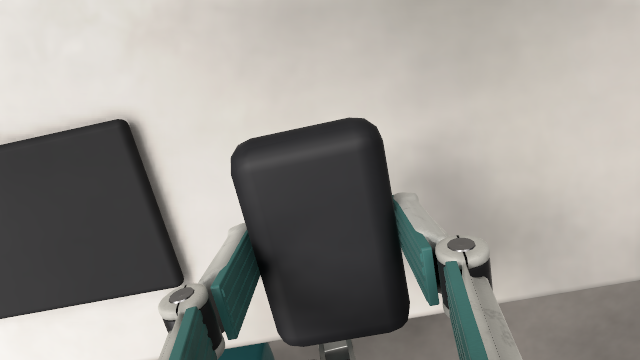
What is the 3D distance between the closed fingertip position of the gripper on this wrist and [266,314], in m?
0.20

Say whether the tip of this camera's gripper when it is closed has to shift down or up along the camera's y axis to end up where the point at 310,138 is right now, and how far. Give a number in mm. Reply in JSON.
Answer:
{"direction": "up", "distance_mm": 48}

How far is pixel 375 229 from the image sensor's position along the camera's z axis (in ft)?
0.52

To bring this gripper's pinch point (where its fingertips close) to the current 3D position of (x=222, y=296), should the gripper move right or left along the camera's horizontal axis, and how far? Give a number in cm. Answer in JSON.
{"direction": "left", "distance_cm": 3.8}

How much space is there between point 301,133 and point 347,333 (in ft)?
0.32

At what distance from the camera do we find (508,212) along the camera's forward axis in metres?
0.30

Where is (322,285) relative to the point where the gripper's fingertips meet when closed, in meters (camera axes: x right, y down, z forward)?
(-0.001, 0.018, -0.003)

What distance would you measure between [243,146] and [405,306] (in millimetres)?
107

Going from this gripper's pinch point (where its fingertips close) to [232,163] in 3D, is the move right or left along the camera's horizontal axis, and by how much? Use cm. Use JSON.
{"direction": "left", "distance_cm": 4.0}

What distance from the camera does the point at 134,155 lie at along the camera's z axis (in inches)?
11.12

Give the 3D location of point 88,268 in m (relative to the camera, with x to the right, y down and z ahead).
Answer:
(-0.198, 0.076, 0.309)

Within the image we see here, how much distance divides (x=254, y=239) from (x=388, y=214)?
0.06 m

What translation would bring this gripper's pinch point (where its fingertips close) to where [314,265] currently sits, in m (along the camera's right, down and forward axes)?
(-0.005, 0.008, -0.006)

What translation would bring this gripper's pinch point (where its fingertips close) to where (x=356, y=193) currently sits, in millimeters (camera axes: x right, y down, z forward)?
(13, -25, -16)

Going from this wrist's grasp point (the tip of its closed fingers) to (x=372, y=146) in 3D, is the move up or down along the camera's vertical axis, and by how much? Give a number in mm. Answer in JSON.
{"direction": "up", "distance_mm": 45}

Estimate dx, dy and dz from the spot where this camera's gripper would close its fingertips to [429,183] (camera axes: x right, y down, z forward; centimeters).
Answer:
(8.7, -2.8, 12.6)

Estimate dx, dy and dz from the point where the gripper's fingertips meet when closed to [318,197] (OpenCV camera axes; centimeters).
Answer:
(-0.3, -2.3, -1.6)

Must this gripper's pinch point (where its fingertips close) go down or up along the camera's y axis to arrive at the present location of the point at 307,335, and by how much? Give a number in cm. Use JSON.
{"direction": "down", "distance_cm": 4.4}

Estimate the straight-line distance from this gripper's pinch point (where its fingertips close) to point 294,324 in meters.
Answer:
0.04

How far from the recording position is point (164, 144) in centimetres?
29.0
